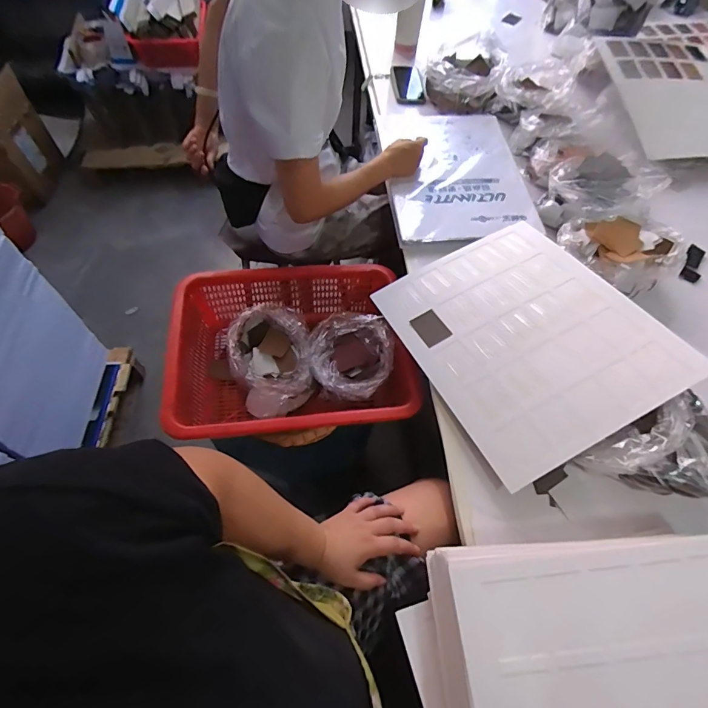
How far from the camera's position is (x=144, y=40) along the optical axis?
4.998ft

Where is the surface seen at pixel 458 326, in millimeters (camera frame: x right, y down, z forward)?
(181, -48, 728)

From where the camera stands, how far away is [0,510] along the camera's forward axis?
180 mm

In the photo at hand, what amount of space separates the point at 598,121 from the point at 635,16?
437mm

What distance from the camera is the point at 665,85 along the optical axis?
3.510 ft

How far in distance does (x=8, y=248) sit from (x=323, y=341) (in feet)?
2.61

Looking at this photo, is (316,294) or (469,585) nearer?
(469,585)

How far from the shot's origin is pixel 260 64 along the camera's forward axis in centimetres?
58.2

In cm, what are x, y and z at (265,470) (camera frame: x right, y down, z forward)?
(-21.1, 27.8, 100.5)

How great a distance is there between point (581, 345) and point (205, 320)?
74.1 cm

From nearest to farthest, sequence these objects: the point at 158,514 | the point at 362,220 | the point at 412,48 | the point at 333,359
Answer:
the point at 158,514, the point at 333,359, the point at 362,220, the point at 412,48

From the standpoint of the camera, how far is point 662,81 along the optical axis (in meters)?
1.06

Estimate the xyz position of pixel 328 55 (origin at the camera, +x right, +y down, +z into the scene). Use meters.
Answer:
(-0.041, -0.480, 0.675)

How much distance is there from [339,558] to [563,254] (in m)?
0.64

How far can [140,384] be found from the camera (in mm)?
1497

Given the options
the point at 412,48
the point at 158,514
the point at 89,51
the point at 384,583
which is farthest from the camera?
the point at 89,51

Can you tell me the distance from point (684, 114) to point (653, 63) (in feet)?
0.49

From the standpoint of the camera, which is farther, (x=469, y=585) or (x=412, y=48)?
(x=412, y=48)

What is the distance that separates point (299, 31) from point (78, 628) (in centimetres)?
69.5

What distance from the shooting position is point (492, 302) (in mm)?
738

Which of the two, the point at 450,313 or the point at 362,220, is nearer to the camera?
the point at 450,313

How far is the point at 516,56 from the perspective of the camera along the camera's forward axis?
132.8 centimetres

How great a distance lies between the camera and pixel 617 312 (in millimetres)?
671
